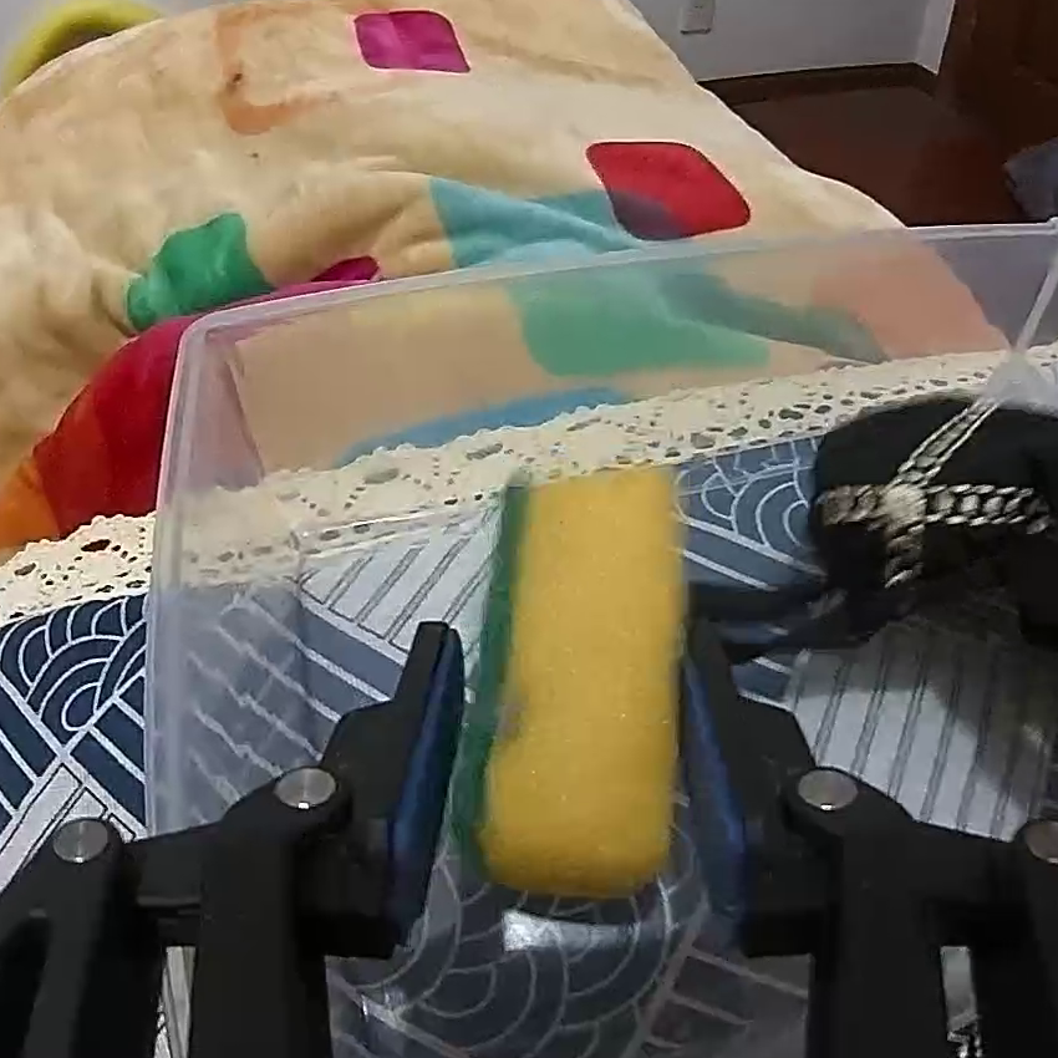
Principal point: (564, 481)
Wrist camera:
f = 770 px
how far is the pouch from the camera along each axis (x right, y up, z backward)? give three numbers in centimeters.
(7.7, -0.9, -13.9)
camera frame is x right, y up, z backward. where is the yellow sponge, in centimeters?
(0.2, -3.0, -9.8)
